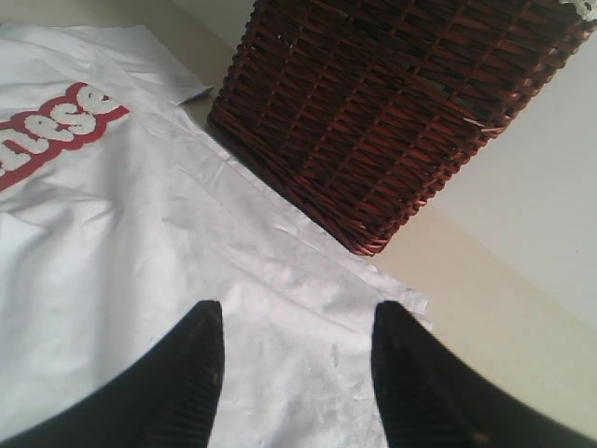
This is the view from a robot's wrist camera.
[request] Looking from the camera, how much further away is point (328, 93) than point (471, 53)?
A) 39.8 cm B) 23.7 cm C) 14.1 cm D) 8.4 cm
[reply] D) 8.4 cm
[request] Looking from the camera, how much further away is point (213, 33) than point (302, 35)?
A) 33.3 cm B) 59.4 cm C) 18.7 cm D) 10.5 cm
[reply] A) 33.3 cm
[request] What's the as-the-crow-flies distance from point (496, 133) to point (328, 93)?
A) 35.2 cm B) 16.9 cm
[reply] B) 16.9 cm
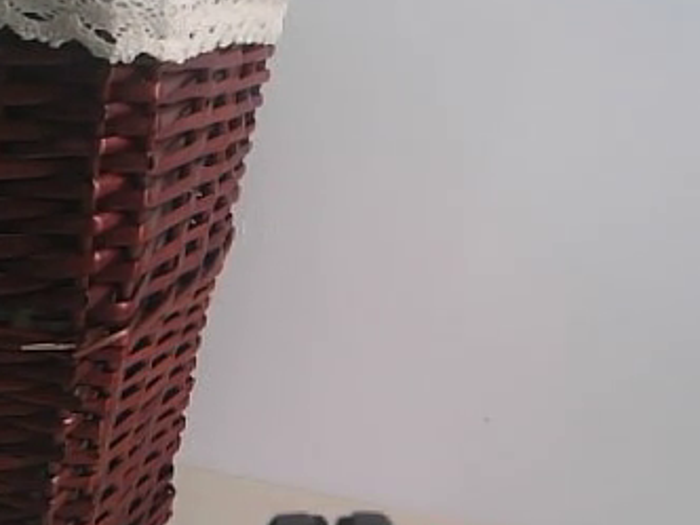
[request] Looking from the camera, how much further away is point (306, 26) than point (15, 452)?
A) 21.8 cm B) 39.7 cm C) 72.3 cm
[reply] A) 21.8 cm
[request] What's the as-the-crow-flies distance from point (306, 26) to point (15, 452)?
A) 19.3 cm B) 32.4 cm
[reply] B) 32.4 cm
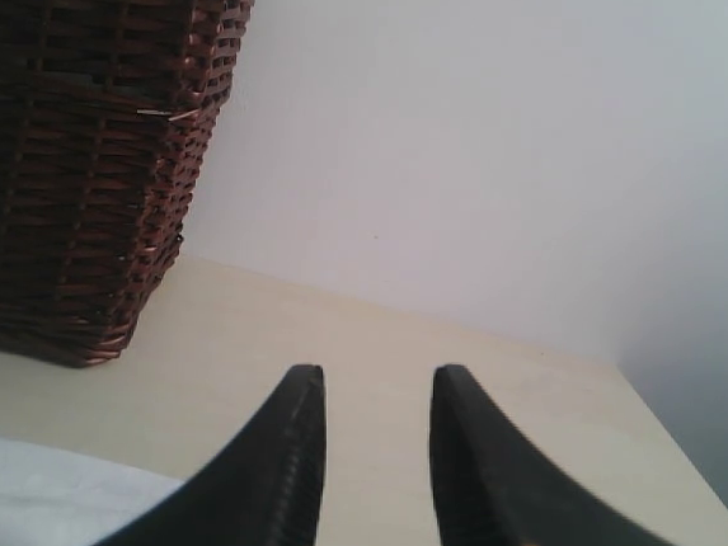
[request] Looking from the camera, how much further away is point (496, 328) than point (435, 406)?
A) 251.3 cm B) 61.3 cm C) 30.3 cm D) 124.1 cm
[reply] B) 61.3 cm
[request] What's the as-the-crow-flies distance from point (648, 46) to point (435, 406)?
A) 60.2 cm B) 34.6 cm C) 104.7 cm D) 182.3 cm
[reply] A) 60.2 cm
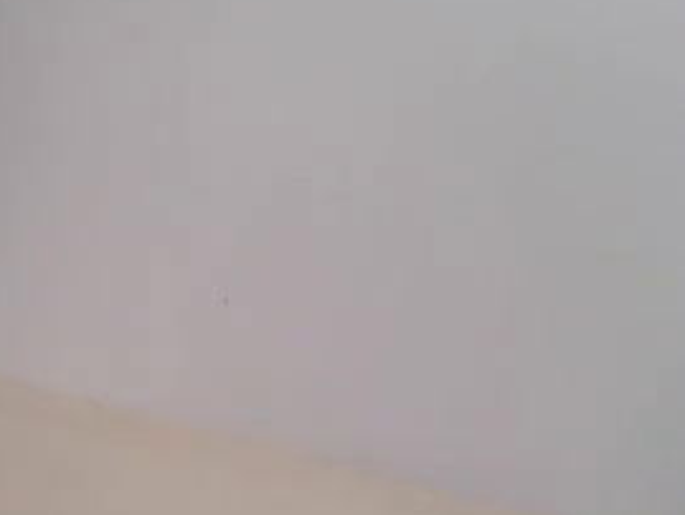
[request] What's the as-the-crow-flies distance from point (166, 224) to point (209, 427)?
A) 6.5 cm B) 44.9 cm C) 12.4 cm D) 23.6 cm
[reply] C) 12.4 cm
